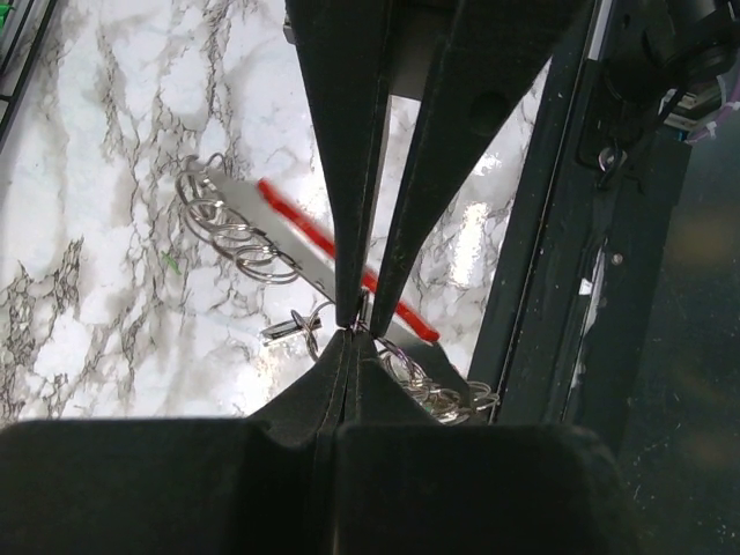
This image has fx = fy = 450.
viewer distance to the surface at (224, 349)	16.2 inches
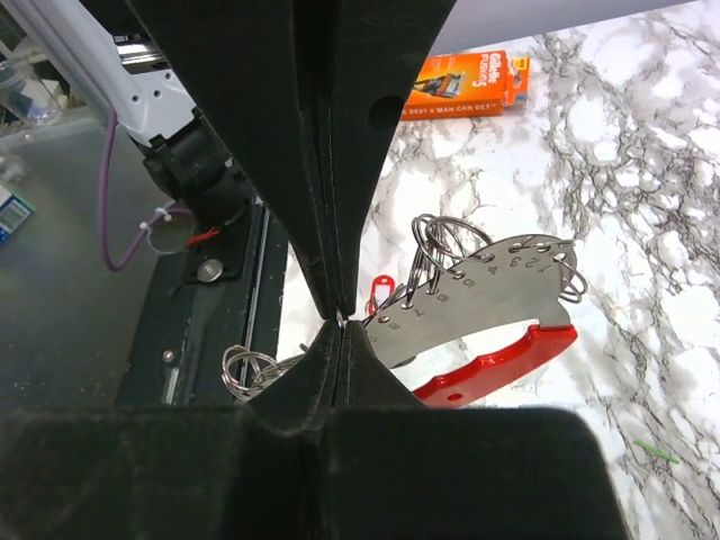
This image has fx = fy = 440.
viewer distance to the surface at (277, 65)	2.9 inches
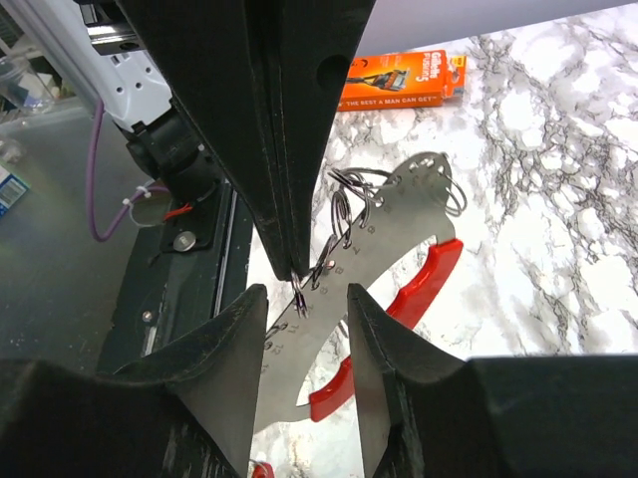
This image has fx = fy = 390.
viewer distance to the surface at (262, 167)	4.0 inches
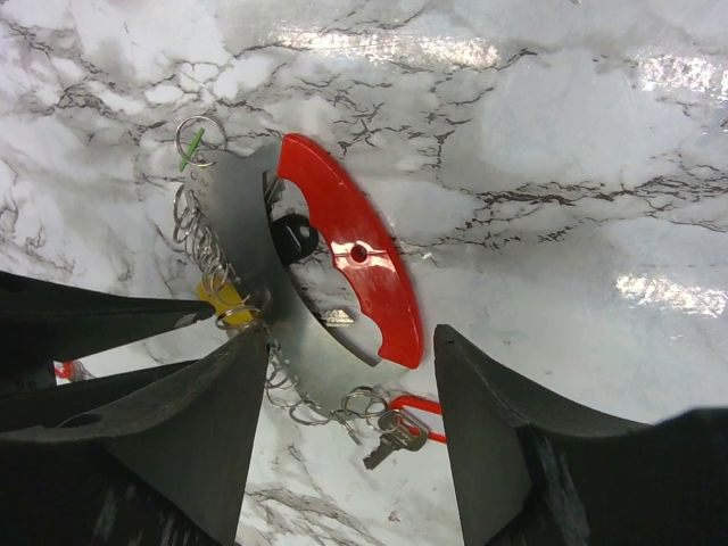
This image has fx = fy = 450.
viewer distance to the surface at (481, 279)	7.2 inches
